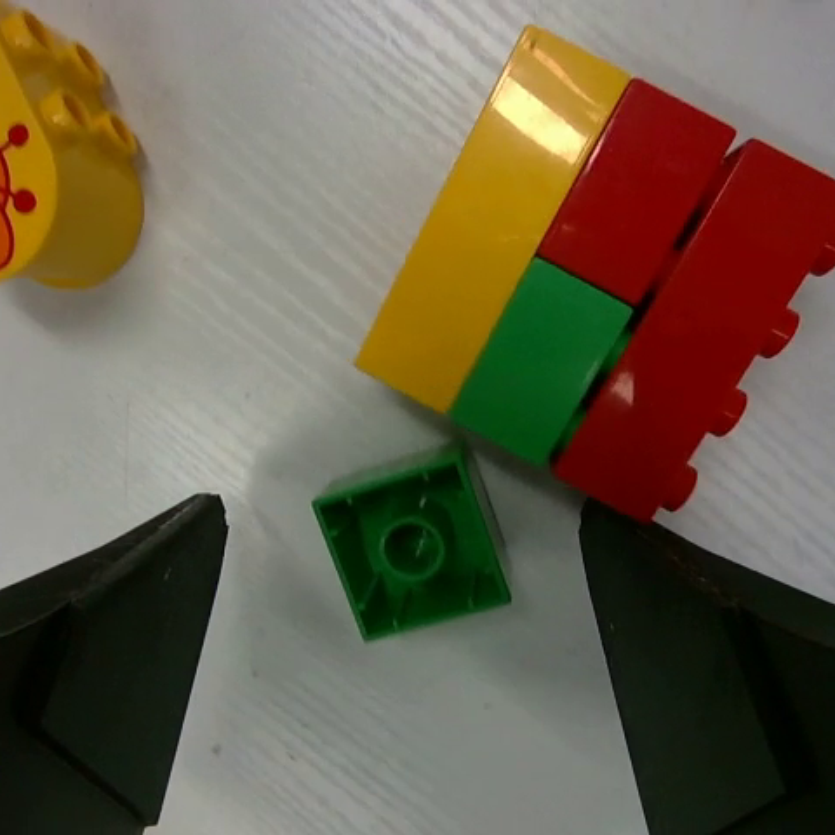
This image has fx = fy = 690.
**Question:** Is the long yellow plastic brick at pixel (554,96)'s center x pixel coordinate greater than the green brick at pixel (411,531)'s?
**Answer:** yes

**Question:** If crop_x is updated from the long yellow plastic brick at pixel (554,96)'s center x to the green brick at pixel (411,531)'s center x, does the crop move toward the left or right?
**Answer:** left

